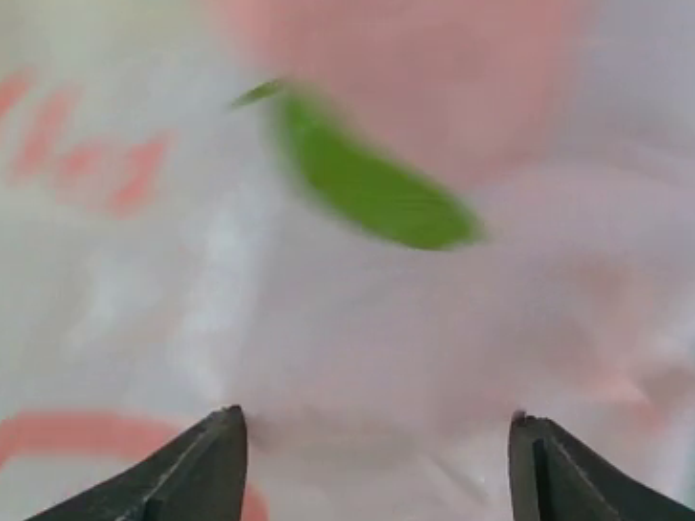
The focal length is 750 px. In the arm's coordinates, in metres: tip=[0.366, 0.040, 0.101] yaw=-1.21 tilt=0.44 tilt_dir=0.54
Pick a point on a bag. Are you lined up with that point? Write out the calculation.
Bag: at (412, 269)
Spot straight below the gripper: (411, 269)
Error right in the image ≈ 0.000 m
Error up in the image ≈ 0.000 m
Image right, in the arm's axes = (cos(yaw), sin(yaw)) = (cos(-1.21), sin(-1.21)) = (0.353, -0.936)
Image up, in the arm's axes = (-sin(yaw), cos(yaw)) = (0.936, 0.353)
Move = error right * image right + error up * image up = 0.000 * (0.353, -0.936) + 0.000 * (0.936, 0.353) = (0.000, 0.000) m
Goal = tip + move = (0.366, 0.040) + (0.000, 0.000) = (0.366, 0.040) m
Distance to move = sqrt(0.000^2 + 0.000^2) = 0.000 m
Lined up (within 0.02 m)? 0.000 < 0.02, so yes
